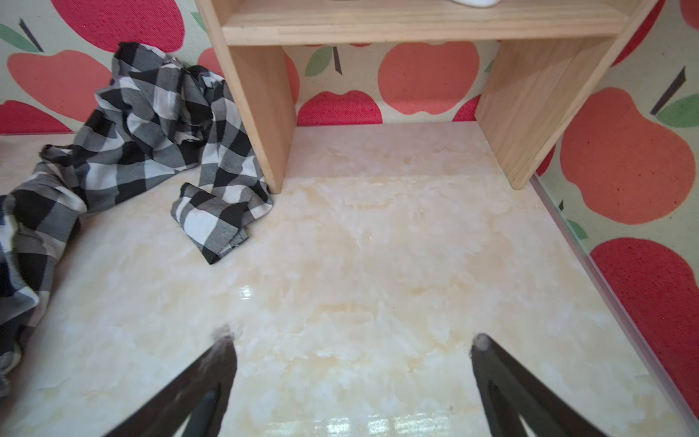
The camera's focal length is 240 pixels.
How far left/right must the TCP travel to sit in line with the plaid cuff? About 19.4 cm left, I think.
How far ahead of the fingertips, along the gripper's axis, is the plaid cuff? 23.2 cm from the fingertips.
